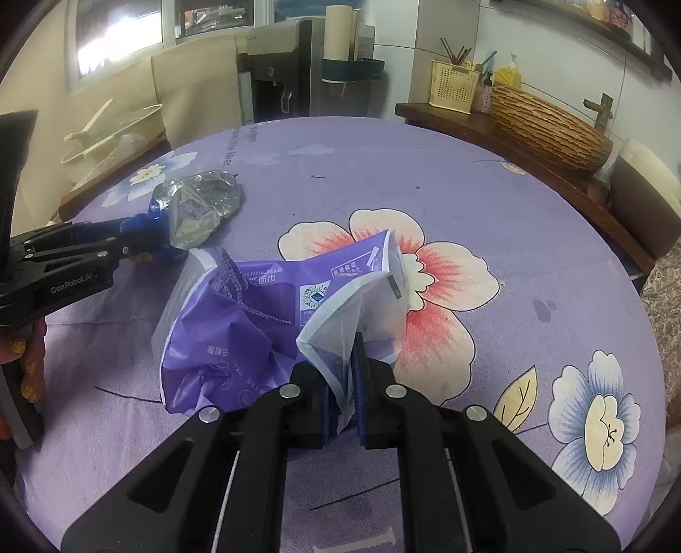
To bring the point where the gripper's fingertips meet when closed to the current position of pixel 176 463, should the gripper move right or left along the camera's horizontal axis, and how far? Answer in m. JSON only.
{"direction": "left", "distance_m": 0.044}

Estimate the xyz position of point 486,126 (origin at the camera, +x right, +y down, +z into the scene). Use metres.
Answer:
(0.400, -0.411, 0.552)

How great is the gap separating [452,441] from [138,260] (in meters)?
0.244

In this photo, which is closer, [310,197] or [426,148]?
[310,197]

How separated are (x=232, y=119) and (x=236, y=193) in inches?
31.20

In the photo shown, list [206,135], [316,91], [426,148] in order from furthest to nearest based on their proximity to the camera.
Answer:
[206,135] → [316,91] → [426,148]

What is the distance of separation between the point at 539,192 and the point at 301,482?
43.1cm

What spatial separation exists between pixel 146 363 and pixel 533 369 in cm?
24.8

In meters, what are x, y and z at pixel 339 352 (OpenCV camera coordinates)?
(-0.001, 0.029, 0.097)

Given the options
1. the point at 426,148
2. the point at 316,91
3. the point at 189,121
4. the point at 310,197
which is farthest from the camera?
the point at 189,121

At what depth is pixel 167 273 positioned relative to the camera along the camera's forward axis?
6.72 inches

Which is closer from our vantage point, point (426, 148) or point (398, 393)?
point (398, 393)

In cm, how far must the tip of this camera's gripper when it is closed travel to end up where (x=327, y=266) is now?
4.9

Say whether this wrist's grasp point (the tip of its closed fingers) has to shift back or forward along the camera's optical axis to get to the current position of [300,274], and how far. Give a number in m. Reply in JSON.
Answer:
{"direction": "forward", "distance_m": 0.030}

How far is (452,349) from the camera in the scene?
0.463 feet

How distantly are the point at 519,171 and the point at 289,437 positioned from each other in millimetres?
457

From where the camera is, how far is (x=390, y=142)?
342 millimetres

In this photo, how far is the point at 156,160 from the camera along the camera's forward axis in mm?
319

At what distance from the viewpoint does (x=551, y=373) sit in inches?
4.93

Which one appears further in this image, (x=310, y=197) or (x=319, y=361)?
(x=310, y=197)

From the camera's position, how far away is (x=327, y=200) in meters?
0.234

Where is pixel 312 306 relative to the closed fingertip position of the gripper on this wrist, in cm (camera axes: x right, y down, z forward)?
(-1.7, -1.9, 1.6)

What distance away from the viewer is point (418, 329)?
5.92 inches

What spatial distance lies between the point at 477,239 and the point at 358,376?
0.180 meters

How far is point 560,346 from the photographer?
138 mm

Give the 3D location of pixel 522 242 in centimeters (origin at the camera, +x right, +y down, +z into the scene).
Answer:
(17.6, -3.2, 21.0)

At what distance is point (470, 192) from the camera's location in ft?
0.863
